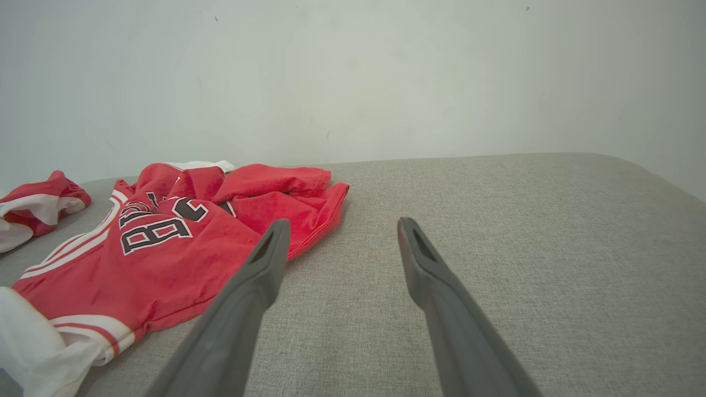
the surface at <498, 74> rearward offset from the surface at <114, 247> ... 27.3 centimetres
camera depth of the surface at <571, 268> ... 21.2 centimetres
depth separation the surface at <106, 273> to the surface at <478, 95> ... 30.8 centimetres
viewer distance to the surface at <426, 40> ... 50.5 centimetres
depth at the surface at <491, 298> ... 19.8 centimetres
